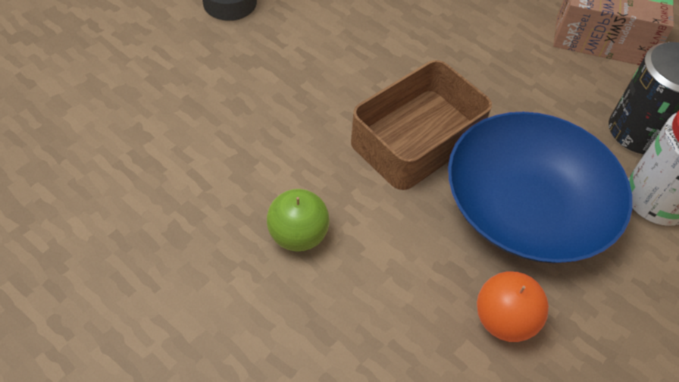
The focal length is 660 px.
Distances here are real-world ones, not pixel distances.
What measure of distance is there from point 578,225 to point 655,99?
153 millimetres

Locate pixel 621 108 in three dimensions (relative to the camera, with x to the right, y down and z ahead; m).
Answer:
(0.314, -0.092, 0.737)

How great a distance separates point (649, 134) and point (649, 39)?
0.151 meters

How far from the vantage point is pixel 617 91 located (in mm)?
809

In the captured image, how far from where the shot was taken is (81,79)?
782mm

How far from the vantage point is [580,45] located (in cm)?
83.5

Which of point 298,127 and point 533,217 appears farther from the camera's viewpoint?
point 298,127

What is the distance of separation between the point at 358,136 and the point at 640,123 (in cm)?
30.6

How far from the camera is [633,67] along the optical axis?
83.4 cm

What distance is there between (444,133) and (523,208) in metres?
0.125

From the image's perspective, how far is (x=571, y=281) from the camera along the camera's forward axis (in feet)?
2.158

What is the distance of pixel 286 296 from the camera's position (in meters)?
0.635

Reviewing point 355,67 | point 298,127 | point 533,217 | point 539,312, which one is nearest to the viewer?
point 539,312

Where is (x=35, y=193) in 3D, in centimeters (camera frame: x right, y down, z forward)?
(-31.7, 0.3, 68.9)

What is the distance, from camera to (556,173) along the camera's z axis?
726mm

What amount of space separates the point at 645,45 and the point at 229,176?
52.7 cm

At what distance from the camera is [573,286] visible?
25.77 inches

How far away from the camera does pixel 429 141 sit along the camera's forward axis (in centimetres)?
74.8

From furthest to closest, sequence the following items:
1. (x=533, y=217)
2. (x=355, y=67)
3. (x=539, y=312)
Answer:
(x=355, y=67) → (x=533, y=217) → (x=539, y=312)

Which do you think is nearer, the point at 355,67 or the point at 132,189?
the point at 132,189

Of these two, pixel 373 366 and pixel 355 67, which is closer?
pixel 373 366

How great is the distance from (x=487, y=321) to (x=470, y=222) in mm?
99

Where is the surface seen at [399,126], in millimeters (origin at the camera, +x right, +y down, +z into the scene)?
(69, -74, 759)
